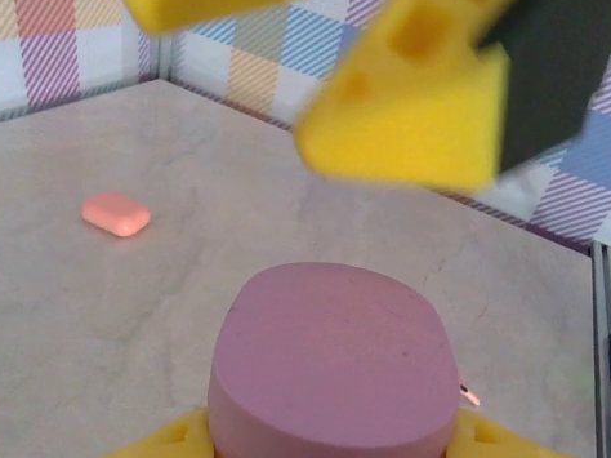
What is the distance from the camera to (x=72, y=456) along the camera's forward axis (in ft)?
0.988

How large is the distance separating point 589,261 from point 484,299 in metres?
0.221

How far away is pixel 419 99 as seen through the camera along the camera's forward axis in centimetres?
8.2

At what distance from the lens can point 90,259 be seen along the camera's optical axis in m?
0.449

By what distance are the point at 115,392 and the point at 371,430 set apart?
324 mm

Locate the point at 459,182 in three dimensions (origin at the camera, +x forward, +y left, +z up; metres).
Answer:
(0.099, -0.030, 0.009)

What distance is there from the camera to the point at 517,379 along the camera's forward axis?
1.419ft

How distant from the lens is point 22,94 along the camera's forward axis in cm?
67.1

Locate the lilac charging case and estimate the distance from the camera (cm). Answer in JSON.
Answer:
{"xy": [334, 387], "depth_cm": 6.9}

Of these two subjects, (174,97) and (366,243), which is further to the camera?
(174,97)

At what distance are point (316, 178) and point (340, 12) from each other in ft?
0.830

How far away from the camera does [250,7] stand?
161mm

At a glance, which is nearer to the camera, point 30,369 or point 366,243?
point 30,369

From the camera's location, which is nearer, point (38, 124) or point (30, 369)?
point (30, 369)

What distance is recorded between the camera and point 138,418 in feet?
1.084

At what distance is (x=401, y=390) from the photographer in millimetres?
70

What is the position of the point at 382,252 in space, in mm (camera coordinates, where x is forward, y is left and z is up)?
(557, -85, -26)

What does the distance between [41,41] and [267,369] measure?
732 mm
